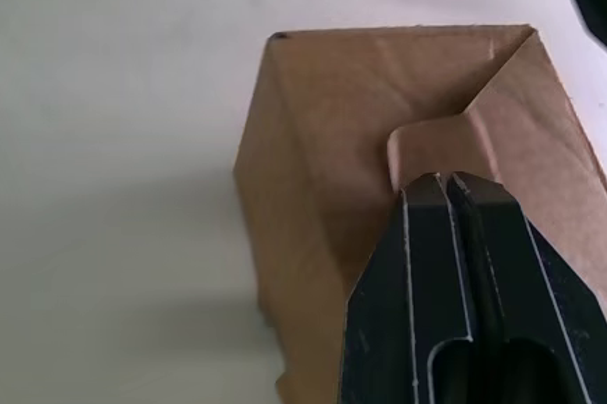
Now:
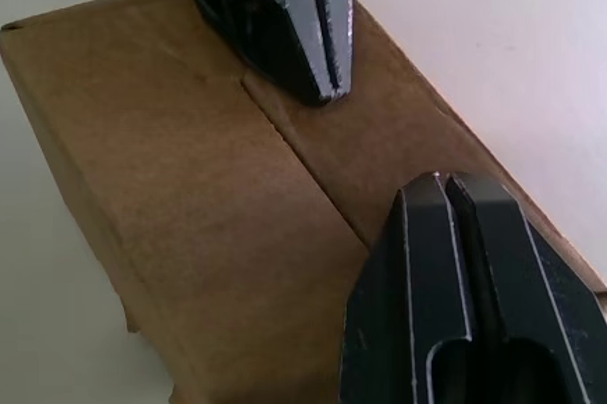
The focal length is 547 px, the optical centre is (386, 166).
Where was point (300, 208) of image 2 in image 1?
hidden
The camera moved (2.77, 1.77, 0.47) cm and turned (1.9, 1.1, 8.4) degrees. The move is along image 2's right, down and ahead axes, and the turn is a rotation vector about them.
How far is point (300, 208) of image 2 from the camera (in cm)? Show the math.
Match in image 1: hidden, so can't triangulate
Depth ≈ 10.0 cm
